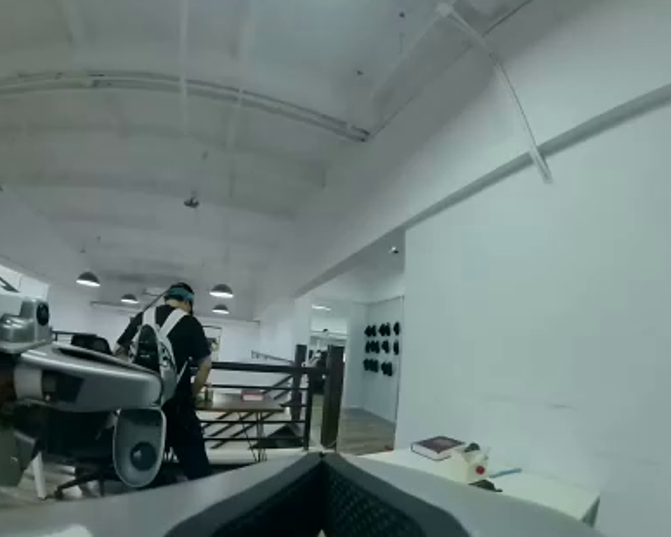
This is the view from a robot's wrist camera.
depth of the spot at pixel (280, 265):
5.31 m
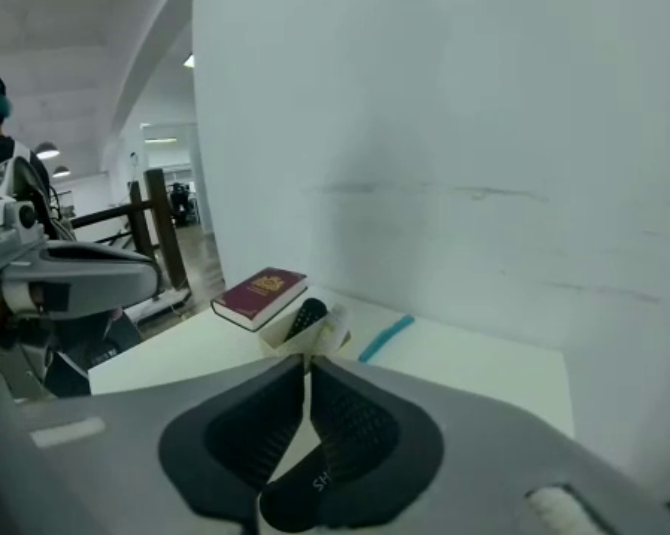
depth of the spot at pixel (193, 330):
0.47 m
